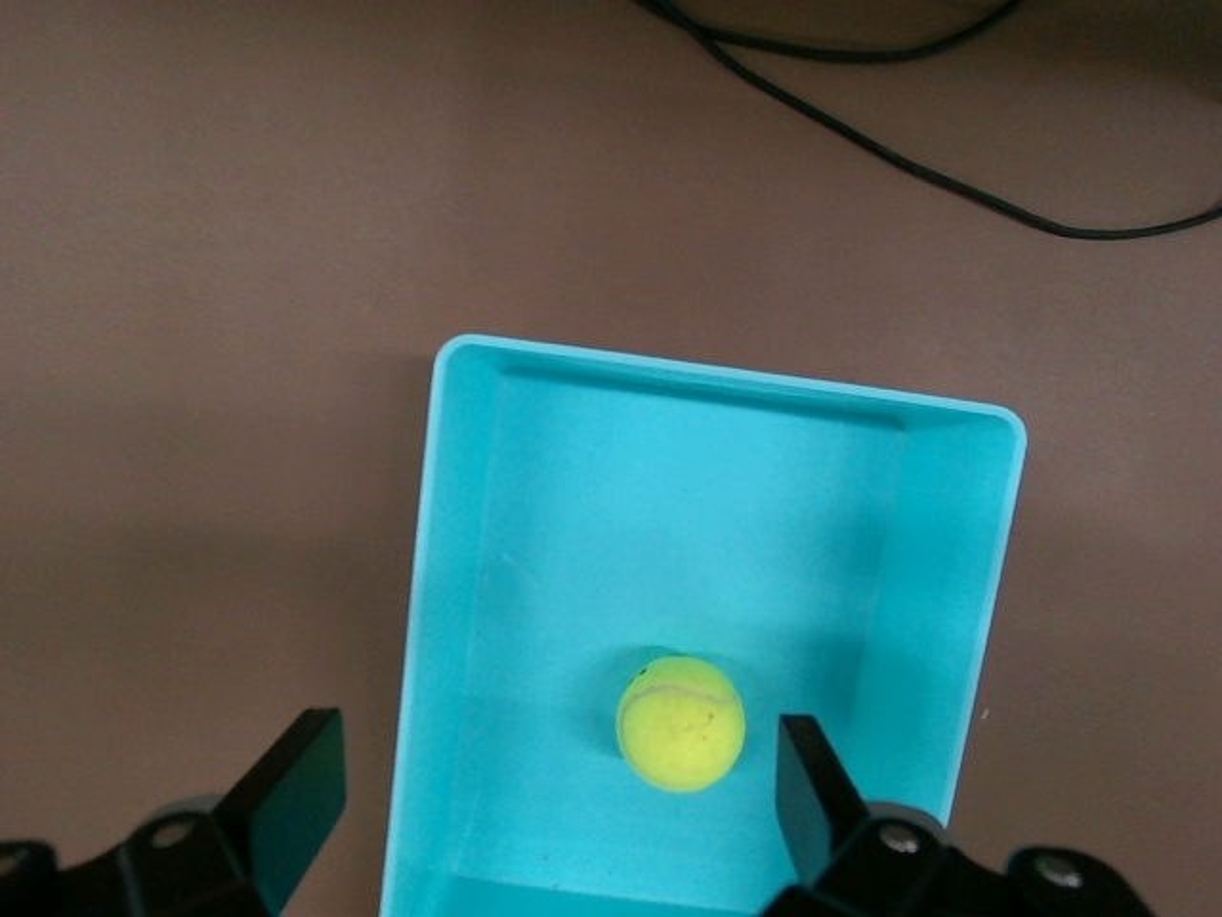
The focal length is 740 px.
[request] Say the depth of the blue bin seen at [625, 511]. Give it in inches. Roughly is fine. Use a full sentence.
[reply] The blue bin seen at [625, 511] is at a depth of 16 inches.
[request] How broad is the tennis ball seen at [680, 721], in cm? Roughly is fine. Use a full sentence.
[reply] To grasp the tennis ball seen at [680, 721], the gripper must open about 6 centimetres.
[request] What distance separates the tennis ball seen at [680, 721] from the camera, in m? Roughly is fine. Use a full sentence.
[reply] From the viewpoint of this photo, the tennis ball seen at [680, 721] is 0.35 metres away.
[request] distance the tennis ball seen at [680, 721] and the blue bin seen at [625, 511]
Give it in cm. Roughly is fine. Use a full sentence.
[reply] Going straight from the tennis ball seen at [680, 721] to the blue bin seen at [625, 511] covers 11 centimetres.
